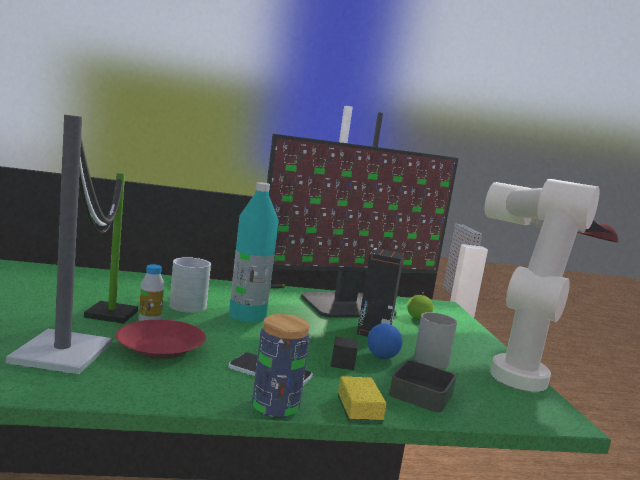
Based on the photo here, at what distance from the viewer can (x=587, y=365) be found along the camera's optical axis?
3.471m

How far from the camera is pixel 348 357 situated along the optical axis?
107.1 cm

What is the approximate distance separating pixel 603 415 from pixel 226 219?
7.411 ft

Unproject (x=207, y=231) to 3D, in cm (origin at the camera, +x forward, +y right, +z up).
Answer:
(171.0, -34.8, 2.6)

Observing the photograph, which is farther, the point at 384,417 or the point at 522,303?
the point at 522,303

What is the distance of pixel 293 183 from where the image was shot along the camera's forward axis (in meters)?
1.319

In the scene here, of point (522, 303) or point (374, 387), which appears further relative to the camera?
point (522, 303)

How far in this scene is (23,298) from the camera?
1204mm

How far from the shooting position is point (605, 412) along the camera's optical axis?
2.846 m

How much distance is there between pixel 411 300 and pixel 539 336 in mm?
391

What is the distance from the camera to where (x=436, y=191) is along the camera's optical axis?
148.1 cm

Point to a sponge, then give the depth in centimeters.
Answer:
[361, 400], 88.1 centimeters

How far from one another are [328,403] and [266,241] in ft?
1.367

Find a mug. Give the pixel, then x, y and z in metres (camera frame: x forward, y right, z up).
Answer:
[189,284], at (1.244, -0.293, -0.100)

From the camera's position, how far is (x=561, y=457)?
2357mm

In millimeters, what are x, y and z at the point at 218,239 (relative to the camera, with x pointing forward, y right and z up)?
(1721, -316, 2)

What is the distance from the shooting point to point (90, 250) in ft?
5.498

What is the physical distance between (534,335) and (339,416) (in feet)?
1.461

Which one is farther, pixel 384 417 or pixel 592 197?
pixel 592 197
